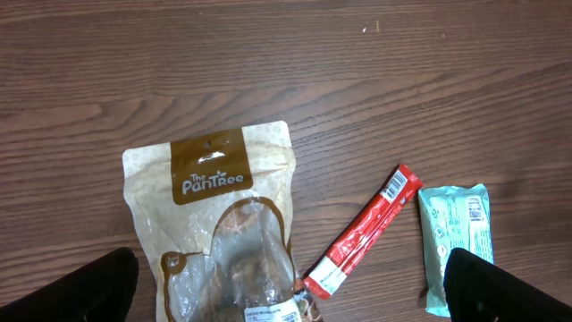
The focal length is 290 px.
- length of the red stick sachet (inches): 6
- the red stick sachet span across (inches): 1
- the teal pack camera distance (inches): 12
